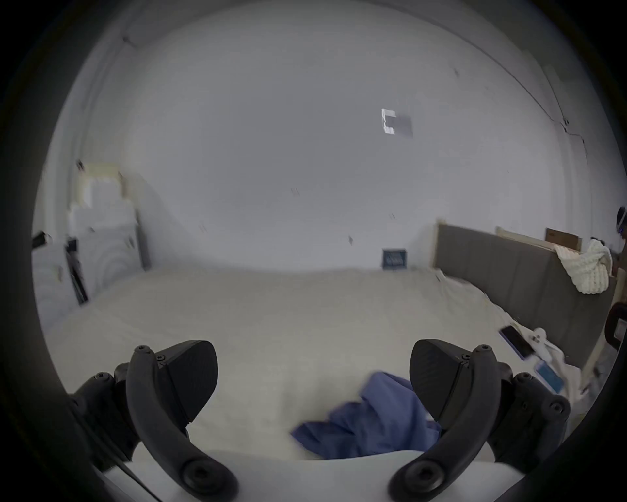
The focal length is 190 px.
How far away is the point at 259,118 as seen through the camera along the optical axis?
0.950 meters

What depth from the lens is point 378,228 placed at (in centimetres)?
112.7

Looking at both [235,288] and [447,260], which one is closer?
[235,288]

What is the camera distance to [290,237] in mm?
1134

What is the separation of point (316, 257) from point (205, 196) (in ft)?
2.763

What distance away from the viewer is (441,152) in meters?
0.997

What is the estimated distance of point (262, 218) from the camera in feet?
3.630

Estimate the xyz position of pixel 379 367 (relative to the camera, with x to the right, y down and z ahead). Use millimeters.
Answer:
(164, 293, 389)

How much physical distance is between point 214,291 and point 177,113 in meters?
1.376

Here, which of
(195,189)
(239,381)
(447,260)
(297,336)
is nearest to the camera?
(239,381)

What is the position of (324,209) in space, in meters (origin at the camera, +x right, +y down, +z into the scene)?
(0.062, -0.256, 1.099)

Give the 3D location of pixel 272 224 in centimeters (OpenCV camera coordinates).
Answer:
(-25.7, -16.7, 111.5)

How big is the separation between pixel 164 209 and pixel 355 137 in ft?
4.755

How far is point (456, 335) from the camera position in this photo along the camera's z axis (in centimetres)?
44.3

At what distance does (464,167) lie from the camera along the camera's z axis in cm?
101.4

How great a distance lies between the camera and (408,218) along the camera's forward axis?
111.0 centimetres

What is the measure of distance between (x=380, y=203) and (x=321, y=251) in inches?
19.02

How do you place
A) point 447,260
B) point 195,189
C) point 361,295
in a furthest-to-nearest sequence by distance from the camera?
point 195,189 → point 447,260 → point 361,295

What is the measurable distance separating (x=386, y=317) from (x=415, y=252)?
75.1 cm

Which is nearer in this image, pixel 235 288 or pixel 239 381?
pixel 239 381

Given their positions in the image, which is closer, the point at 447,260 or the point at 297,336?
the point at 297,336

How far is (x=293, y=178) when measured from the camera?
1053mm

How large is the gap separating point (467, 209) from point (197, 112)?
213.9 cm
